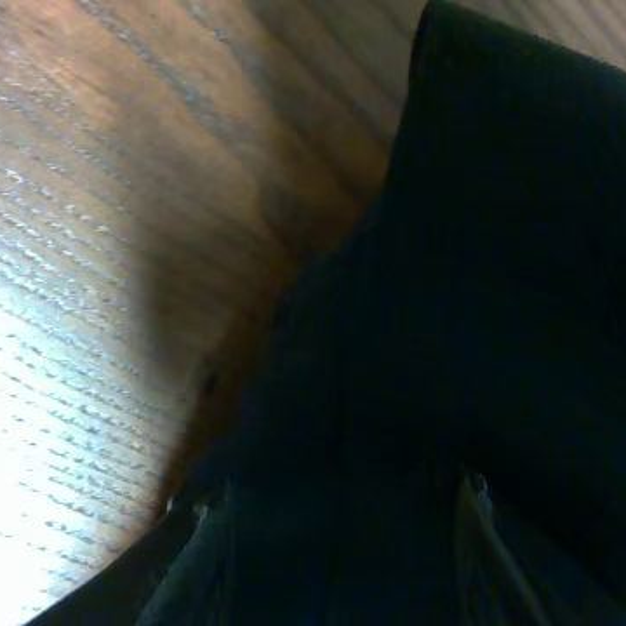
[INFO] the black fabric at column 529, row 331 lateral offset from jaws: 0.040 m right
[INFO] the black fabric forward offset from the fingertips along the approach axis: 0.040 m
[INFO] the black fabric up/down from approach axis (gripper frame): 0.015 m up
